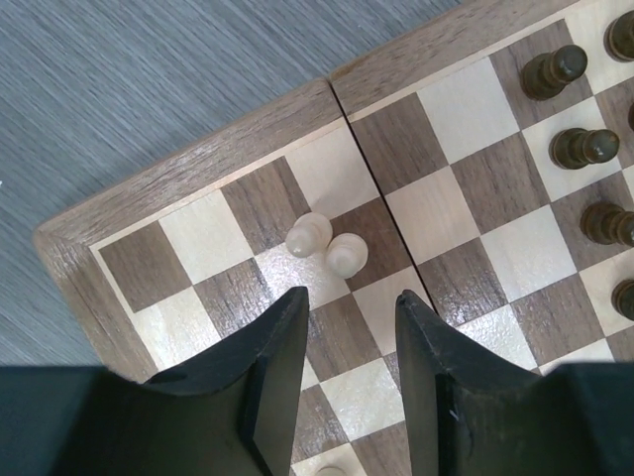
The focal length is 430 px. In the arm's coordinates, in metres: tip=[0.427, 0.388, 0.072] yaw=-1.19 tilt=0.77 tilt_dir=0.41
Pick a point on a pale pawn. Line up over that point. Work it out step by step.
Pale pawn: at (311, 232)
Going straight down, the gripper lands at: (351, 280)
Error right in the image: about -0.013 m
Error up in the image: about 0.022 m
Image right, in the arm's axes = (cos(yaw), sin(yaw)) = (cos(-1.19), sin(-1.19)) = (0.372, -0.928)
Image up, in the arm's axes = (-sin(yaw), cos(yaw)) = (0.928, 0.372)
Move = error right * image right + error up * image up = -0.013 * (0.372, -0.928) + 0.022 * (0.928, 0.372) = (0.016, 0.020) m
New position = tip + move = (0.427, 0.388) + (0.016, 0.020) = (0.443, 0.408) m
Distance to move = sqrt(0.016^2 + 0.020^2) = 0.026 m
Lined up to begin with (within 0.02 m)? 0.026 >= 0.02, so no
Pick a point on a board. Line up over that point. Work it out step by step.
Board: at (410, 156)
Going straight down, the gripper lands at: (351, 280)
Error right in the image: about 0.024 m
Error up in the image: about 0.050 m
Image right, in the arm's axes = (cos(yaw), sin(yaw)) = (cos(-1.19), sin(-1.19)) = (0.372, -0.928)
Image up, in the arm's axes = (-sin(yaw), cos(yaw)) = (0.928, 0.372)
Move = error right * image right + error up * image up = 0.024 * (0.372, -0.928) + 0.050 * (0.928, 0.372) = (0.055, -0.004) m
New position = tip + move = (0.427, 0.388) + (0.055, -0.004) = (0.482, 0.384) m
Distance to move = sqrt(0.055^2 + (-0.004)^2) = 0.055 m
Lined up to begin with (within 0.02 m)? 0.055 >= 0.02, so no
